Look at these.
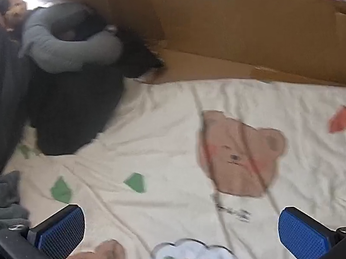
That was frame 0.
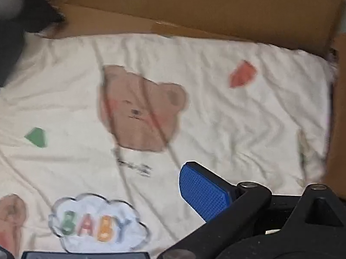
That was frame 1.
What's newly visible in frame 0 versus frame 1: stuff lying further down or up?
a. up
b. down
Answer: a
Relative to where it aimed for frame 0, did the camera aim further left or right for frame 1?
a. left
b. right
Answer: b
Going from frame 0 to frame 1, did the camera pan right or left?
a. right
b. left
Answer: a
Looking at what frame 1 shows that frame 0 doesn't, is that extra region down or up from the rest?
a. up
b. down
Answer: b
